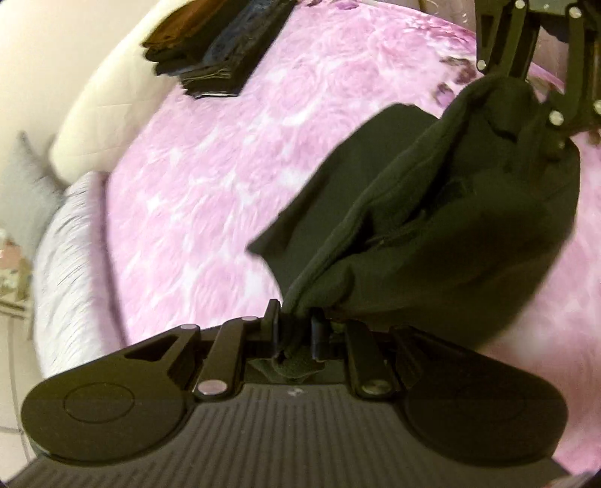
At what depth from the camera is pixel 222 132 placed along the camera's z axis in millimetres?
564

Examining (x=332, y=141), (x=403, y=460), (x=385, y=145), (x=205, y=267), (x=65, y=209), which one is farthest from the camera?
(x=65, y=209)

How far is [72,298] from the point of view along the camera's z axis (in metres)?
0.550

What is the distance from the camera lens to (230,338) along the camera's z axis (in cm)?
8.7

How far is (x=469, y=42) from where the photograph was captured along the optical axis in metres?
0.303

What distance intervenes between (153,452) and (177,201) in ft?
2.019

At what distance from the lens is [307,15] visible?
54.2 centimetres

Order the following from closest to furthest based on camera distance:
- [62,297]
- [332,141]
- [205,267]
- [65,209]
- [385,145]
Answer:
[385,145], [332,141], [205,267], [62,297], [65,209]

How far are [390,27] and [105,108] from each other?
0.883 meters

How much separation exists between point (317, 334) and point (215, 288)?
1.222 ft

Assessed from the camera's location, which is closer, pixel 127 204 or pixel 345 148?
pixel 345 148

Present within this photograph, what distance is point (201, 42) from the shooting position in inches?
19.27

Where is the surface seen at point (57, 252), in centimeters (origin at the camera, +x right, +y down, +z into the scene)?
(-74.5, 4.1, 63.4)

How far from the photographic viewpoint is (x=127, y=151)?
86.3 cm

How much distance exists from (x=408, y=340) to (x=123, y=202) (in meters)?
0.921

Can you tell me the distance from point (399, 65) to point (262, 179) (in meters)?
0.301

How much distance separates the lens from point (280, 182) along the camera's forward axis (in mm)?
436

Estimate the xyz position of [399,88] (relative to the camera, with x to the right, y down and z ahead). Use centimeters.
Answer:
(15.6, -22.9, 35.9)

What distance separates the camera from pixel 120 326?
0.583m

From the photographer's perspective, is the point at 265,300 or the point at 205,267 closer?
the point at 265,300

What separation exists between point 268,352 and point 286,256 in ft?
0.881

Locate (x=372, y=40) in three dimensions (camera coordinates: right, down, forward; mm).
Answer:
(141, -370, 412)

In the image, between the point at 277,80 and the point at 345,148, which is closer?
the point at 345,148
